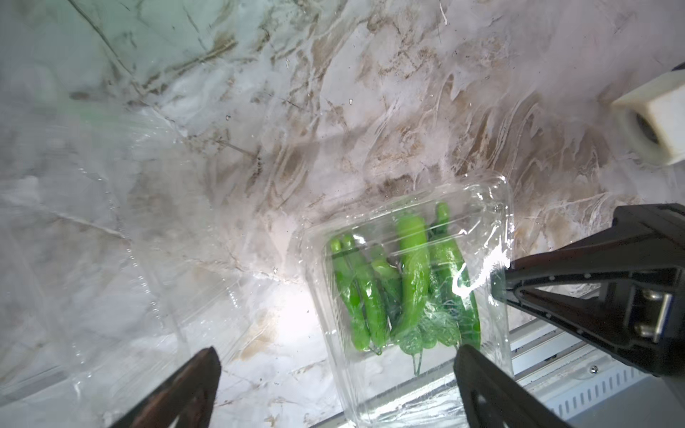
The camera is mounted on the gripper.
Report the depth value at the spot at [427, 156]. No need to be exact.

About 225mm.

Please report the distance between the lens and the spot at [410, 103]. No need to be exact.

About 217mm.

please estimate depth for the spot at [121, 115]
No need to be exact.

About 183mm.

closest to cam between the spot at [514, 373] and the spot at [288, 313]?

The spot at [288, 313].

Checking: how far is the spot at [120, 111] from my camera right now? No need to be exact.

About 182mm.

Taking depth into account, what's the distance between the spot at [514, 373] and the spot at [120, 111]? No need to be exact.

About 447mm.

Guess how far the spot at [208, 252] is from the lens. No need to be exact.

About 205mm.

